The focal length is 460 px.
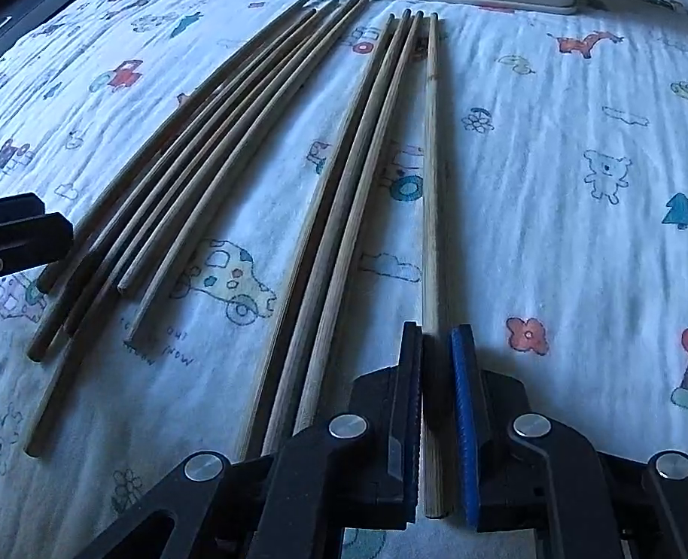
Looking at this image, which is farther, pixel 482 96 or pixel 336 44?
pixel 336 44

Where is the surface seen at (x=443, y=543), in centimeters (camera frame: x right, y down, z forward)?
(2.2, 6.8, 10.2)

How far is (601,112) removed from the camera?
0.561 feet

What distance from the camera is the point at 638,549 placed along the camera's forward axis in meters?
0.054

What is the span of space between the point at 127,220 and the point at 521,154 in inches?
6.39

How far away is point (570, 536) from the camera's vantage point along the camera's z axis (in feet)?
0.163

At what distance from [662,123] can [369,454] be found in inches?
7.47

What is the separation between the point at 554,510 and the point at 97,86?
31.6 cm

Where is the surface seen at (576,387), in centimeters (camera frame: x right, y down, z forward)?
(6.4, 3.2, 11.6)

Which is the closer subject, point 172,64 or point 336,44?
point 336,44

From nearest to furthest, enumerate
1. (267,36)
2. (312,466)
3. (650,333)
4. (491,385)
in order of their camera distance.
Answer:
(312,466)
(491,385)
(650,333)
(267,36)

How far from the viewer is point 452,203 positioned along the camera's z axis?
0.515 feet

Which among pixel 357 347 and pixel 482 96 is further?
pixel 482 96

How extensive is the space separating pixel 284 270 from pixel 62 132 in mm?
189

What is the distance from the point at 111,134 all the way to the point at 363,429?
0.216 metres

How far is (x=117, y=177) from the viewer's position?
0.620 feet

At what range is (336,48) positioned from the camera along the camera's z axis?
0.222m

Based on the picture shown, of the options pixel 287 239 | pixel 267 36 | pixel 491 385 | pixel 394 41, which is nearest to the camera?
pixel 491 385

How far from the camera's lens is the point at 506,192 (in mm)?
156

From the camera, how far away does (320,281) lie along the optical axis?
146 mm

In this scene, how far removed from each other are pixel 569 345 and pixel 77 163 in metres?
0.239

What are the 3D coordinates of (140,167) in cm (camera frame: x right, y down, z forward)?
(-9.6, -4.8, 19.5)

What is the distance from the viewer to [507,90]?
0.610 feet
